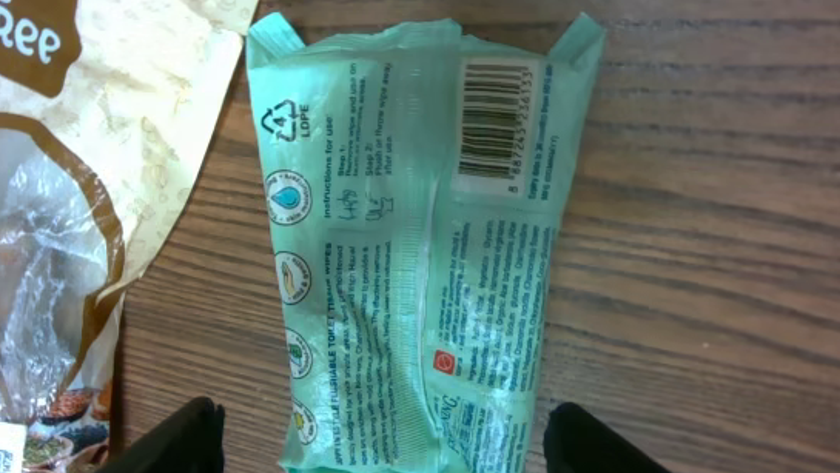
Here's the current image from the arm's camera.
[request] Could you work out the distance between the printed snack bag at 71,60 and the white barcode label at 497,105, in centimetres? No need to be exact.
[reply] Approx. 12 cm.
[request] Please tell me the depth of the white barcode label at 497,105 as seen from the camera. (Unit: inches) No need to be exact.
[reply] Approx. 4 in.
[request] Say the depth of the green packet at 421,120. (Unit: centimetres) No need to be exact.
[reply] Approx. 11 cm.
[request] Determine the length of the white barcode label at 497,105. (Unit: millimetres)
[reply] Approx. 29 mm.
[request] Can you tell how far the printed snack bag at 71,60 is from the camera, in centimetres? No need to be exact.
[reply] Approx. 14 cm.
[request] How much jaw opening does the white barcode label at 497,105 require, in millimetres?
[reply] Approx. 15 mm.
